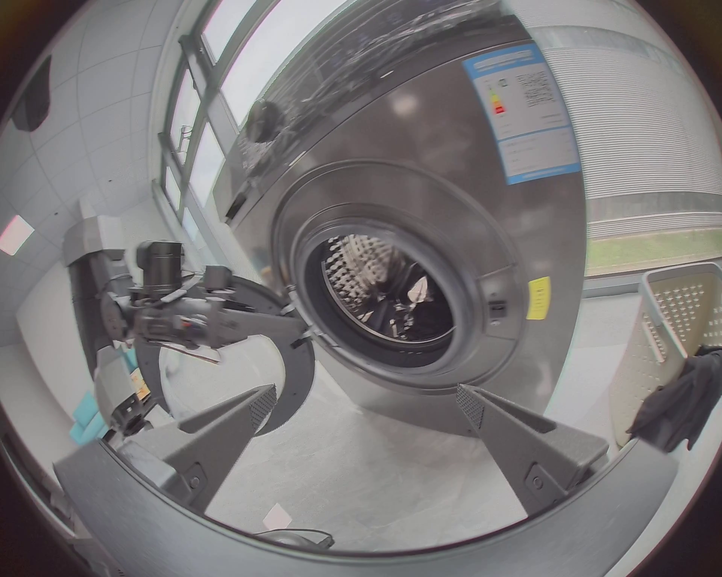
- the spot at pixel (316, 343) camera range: 0.513m
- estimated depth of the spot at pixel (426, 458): 0.427m
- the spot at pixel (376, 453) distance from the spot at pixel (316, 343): 0.409m
